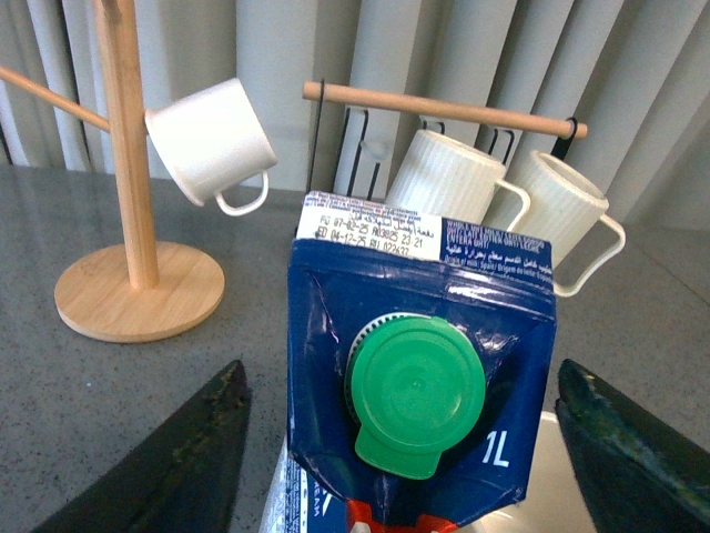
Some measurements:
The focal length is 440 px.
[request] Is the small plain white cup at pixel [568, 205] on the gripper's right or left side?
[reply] right
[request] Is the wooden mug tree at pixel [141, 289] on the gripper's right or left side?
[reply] left
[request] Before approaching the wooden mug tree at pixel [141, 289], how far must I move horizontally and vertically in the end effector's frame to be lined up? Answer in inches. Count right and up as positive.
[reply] -7.1, -4.7
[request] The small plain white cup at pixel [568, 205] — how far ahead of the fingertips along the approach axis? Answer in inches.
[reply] 9.2
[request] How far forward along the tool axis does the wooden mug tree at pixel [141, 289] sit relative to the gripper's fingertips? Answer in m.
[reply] 0.225
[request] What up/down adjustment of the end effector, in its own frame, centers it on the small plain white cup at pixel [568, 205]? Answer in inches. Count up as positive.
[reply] -2.0
